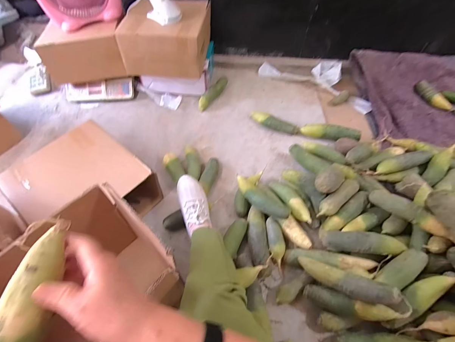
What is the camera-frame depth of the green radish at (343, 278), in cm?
62.3
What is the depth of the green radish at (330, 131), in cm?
102.2
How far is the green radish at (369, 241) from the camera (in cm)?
69.7
